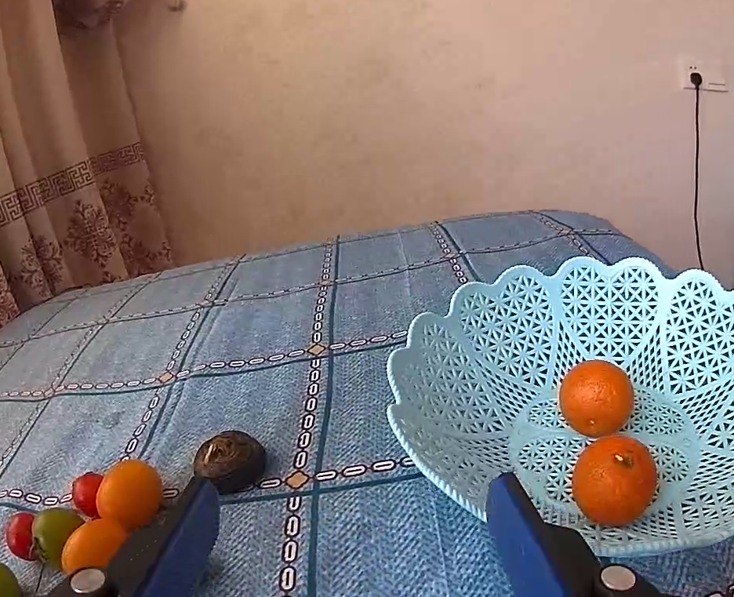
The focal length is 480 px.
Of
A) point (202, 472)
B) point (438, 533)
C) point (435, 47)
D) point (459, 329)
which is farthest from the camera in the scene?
point (435, 47)

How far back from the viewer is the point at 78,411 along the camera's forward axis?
0.333m

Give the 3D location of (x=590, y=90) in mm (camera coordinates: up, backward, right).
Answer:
(555, -1082, 575)

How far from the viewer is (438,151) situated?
1166 mm

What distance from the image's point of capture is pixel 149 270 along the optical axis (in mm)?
1222

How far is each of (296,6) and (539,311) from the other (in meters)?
1.056

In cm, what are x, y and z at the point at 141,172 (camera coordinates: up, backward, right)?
(33.7, -111.7, -56.9)

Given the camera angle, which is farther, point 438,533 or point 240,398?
point 240,398

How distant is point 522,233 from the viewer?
50.3cm

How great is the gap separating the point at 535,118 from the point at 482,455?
1.112 metres

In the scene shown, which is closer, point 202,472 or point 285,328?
point 202,472

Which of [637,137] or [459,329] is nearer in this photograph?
[459,329]

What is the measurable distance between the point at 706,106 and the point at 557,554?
1.495 meters

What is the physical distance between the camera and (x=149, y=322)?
460mm

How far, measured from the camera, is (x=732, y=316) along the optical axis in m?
0.220

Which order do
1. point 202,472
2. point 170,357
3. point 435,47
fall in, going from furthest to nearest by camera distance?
1. point 435,47
2. point 170,357
3. point 202,472

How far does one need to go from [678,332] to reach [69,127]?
38.75 inches

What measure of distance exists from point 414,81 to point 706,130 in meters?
0.859

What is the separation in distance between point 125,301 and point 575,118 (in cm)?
112.1

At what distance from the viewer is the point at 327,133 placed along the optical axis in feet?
3.777

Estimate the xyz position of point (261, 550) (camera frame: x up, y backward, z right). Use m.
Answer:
(-0.120, -0.205, -0.051)

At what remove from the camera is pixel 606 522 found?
165 mm

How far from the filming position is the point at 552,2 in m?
0.993
